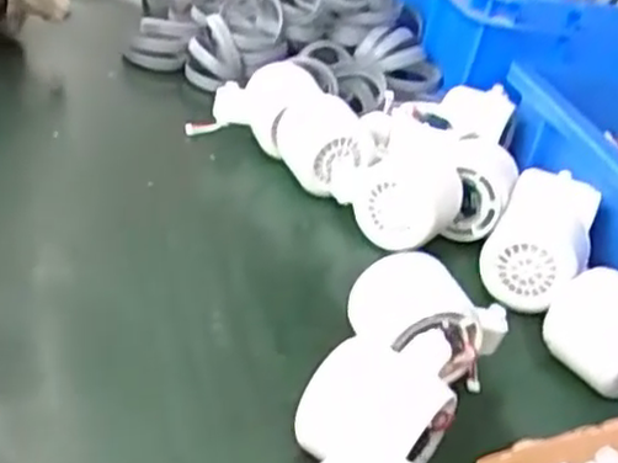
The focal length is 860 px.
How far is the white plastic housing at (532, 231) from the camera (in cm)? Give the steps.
Edge pixels: (576, 179), (508, 308)
Physical size ≈ 9.4 cm
Apparent size = √((576 - 508)² + (308 - 179)²) = 146 px
Distance from the camera = focal length × physical size / apparent size = 860 × 9.4 / 146 = 55.4 cm
